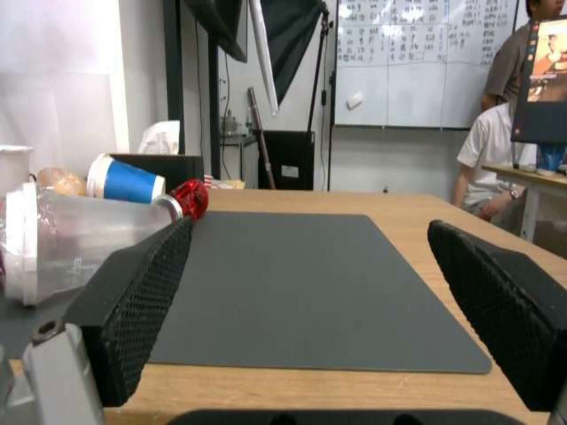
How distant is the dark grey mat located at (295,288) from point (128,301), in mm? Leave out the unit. 269
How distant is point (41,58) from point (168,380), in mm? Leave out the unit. 918
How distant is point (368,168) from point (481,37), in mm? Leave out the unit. 1236
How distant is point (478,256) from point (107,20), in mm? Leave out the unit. 952
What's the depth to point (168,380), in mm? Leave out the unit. 212
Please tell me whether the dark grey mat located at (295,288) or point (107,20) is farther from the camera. point (107,20)
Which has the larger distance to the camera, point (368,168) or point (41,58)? point (368,168)
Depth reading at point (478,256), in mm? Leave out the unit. 91
